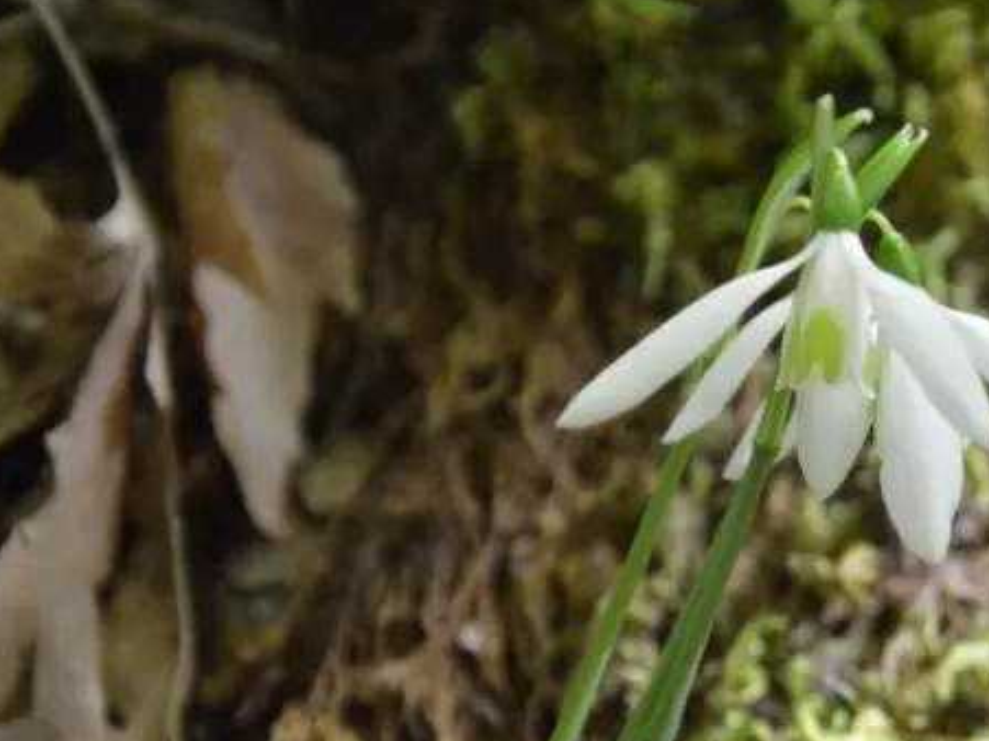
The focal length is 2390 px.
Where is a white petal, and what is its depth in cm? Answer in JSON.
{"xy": [672, 347], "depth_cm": 19.6}
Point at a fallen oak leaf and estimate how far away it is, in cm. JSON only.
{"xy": [60, 654], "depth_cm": 25.1}
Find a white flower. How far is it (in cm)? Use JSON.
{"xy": [854, 380], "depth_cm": 19.5}
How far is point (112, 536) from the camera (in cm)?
26.5
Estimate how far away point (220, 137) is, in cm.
28.8
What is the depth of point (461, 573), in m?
0.271
